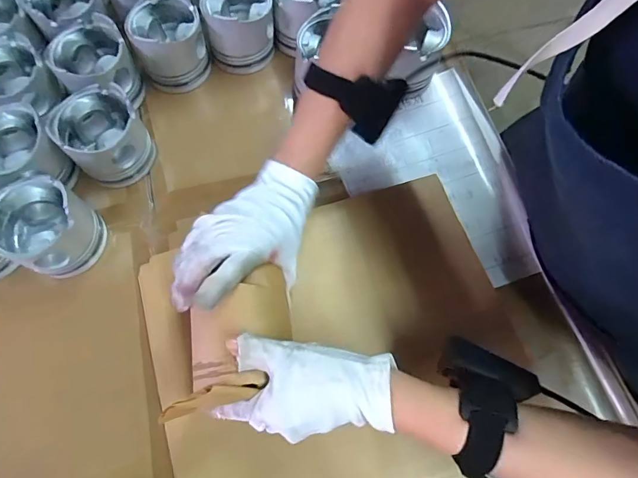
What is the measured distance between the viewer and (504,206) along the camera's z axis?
528 mm

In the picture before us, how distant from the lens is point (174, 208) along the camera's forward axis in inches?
19.32

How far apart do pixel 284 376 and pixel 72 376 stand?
0.284 m

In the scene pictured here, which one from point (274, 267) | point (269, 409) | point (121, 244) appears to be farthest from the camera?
point (121, 244)

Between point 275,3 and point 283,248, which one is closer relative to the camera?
point 283,248

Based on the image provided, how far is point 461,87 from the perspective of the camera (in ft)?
1.856

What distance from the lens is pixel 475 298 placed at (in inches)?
18.48

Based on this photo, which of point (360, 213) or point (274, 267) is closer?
point (274, 267)

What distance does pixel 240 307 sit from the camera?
1.124 ft

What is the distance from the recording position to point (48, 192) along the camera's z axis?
415 mm

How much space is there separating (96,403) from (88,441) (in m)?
0.037

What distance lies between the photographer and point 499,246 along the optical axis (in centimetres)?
49.5

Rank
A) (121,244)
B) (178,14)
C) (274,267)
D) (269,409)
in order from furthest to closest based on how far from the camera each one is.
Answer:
(178,14)
(121,244)
(274,267)
(269,409)

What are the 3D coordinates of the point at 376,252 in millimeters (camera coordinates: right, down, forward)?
(68, 16, 484)

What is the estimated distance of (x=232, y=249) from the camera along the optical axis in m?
0.357

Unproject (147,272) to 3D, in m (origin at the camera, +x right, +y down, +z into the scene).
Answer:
(-0.196, 0.038, 0.441)

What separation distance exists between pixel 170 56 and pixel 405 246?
378mm

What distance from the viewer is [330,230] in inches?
18.84

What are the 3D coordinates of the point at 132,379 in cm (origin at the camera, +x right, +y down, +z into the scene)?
(-21.0, 15.8, 43.5)

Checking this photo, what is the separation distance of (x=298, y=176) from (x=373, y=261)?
5.72 inches

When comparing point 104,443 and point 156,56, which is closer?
point 104,443

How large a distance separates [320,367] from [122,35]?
45.6 centimetres

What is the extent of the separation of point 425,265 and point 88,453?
0.423 metres
